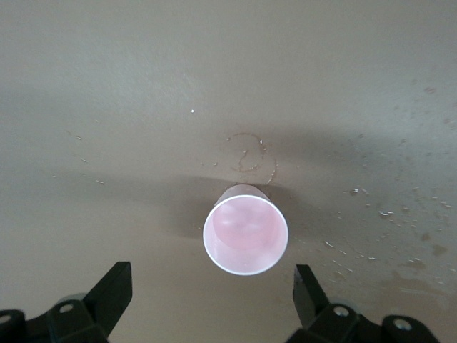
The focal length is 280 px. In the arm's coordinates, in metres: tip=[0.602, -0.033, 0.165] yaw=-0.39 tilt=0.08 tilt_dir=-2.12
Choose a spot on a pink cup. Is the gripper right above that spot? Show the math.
Pink cup: at (245, 229)
Spot straight below the gripper: (223, 203)
Gap right in the picture ≈ 0.025 m
Gap up in the picture ≈ -0.032 m
Picture right, in the arm's axes = (cos(yaw), sin(yaw)) = (cos(-0.39), sin(-0.39)) = (0.925, -0.380)
Picture up, in the arm's axes = (-sin(yaw), cos(yaw)) = (0.380, 0.925)
Move = gap right × picture right + gap up × picture up = 0.025 × (0.925, -0.380) + (-0.032) × (0.380, 0.925) = (0.011, -0.039) m
Target = tip + move = (0.602, -0.033) + (0.011, -0.039) = (0.613, -0.072) m
Length of the move = √(0.011² + (-0.039)²) = 0.041 m
Lined up (within 0.02 m)? 0.041 ≥ 0.02, so no
